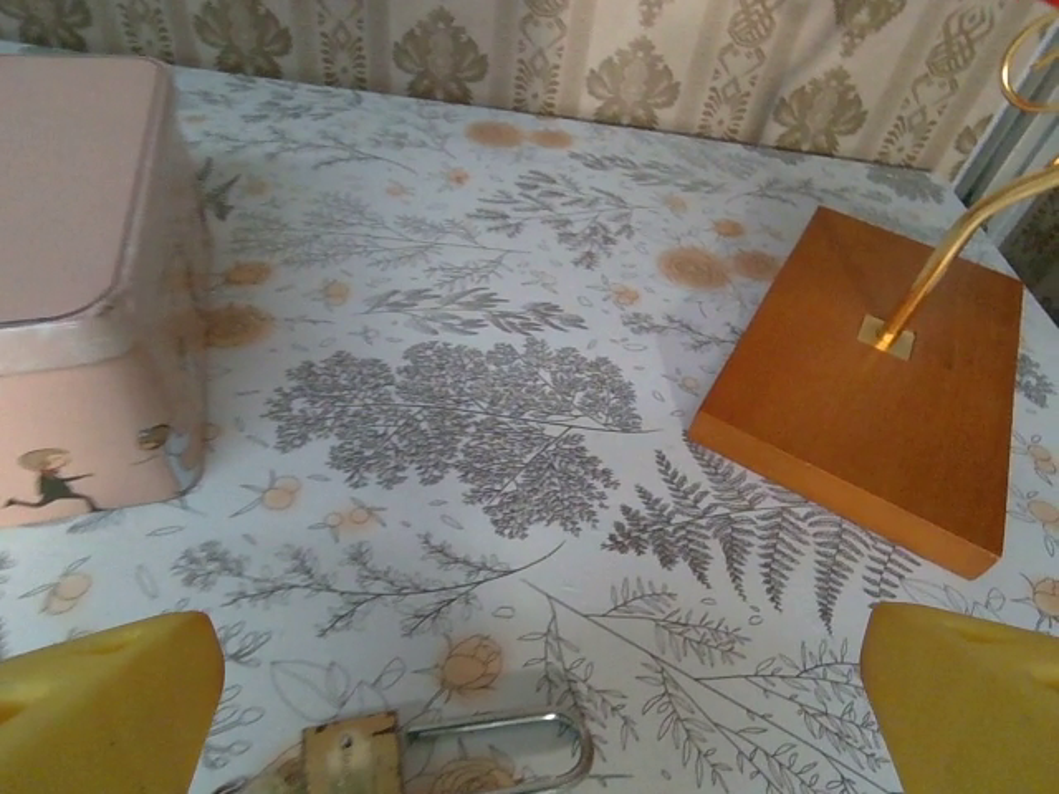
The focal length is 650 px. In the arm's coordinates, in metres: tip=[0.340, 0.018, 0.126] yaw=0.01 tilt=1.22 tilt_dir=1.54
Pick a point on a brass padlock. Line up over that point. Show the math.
Brass padlock: pixel (354, 763)
Going straight down, the gripper lands: below the picture
Offset right in the picture ≈ -0.038 m
Offset up in the picture ≈ 0.011 m
Picture right, in the arm's axes = (cos(yaw), sin(yaw)) = (cos(0.01), sin(0.01)) = (1.000, 0.010)
Picture up, in the arm's axes = (-sin(yaw), cos(yaw)) = (-0.010, 1.000)
Move = offset right × picture right + offset up × picture up = -0.038 × (1.000, 0.010) + 0.011 × (-0.010, 1.000) = (-0.038, 0.011) m
New position = tip + move = (0.340, 0.018) + (-0.038, 0.011) = (0.302, 0.029) m
Length of the move = √((-0.038)² + 0.011²) = 0.040 m
Lined up already (within 0.02 m)? 0.040 ≥ 0.02, so no
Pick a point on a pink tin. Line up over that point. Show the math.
Pink tin: pixel (83, 298)
Going straight down, the gripper lands: below the picture
Offset right in the picture ≈ -0.118 m
Offset up in the picture ≈ 0.100 m
Picture right, in the arm's axes = (cos(yaw), sin(yaw)) = (cos(0.01), sin(0.01)) = (1.000, 0.010)
Picture up, in the arm's axes = (-sin(yaw), cos(yaw)) = (-0.010, 1.000)
Move = offset right × picture right + offset up × picture up = -0.118 × (1.000, 0.010) + 0.100 × (-0.010, 1.000) = (-0.119, 0.099) m
New position = tip + move = (0.340, 0.018) + (-0.119, 0.099) = (0.221, 0.117) m
Length of the move = √((-0.119)² + 0.099²) = 0.155 m
Lined up already (within 0.02 m)? 0.155 ≥ 0.02, so no
